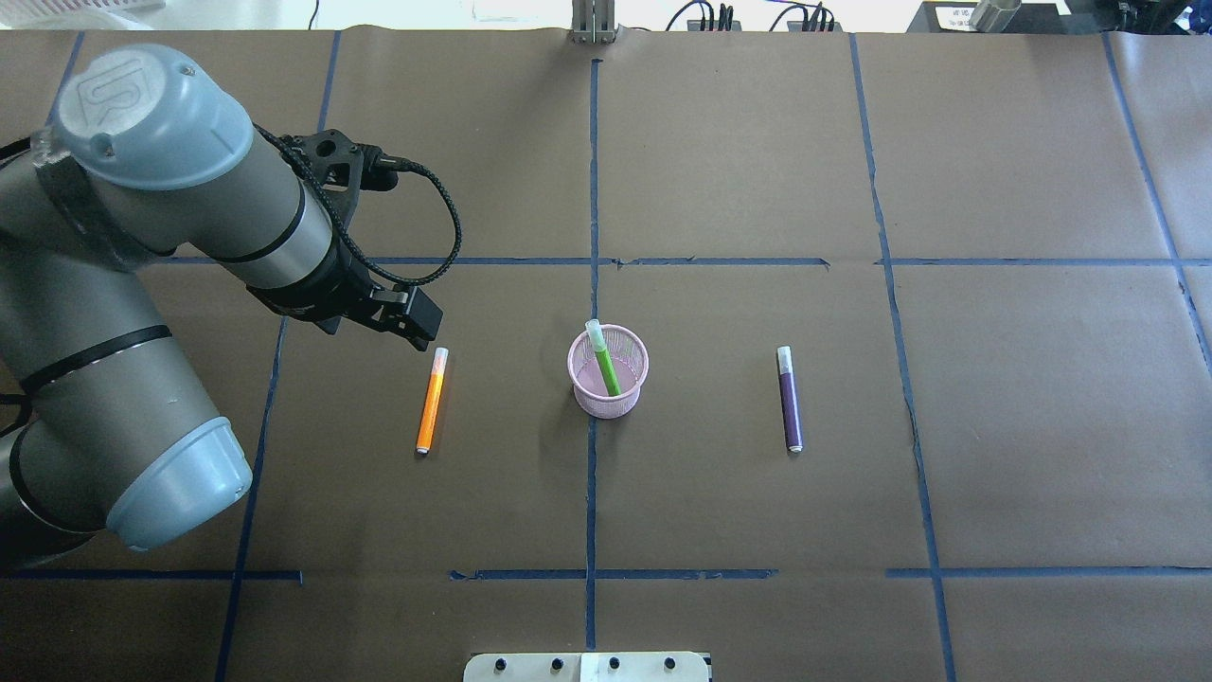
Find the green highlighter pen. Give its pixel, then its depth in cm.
(594, 330), 75.6 cm
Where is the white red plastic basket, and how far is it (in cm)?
(13, 13), 114.1 cm
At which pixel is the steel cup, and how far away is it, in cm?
(989, 16), 107.5 cm
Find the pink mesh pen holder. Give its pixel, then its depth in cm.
(628, 369), 83.2 cm
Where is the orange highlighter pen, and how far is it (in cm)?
(439, 361), 84.1 cm
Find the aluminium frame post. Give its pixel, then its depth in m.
(593, 21), 0.992 m
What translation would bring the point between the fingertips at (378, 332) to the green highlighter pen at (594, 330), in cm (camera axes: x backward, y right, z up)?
-13.1, 20.1, 0.5
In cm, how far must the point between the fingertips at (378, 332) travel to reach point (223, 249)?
23.3
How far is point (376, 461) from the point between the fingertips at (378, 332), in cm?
23.8
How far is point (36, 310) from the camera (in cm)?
33.8
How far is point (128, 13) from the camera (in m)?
1.161
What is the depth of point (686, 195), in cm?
93.4
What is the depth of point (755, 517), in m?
0.784
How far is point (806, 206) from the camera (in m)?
0.931
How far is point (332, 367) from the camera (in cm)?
84.0
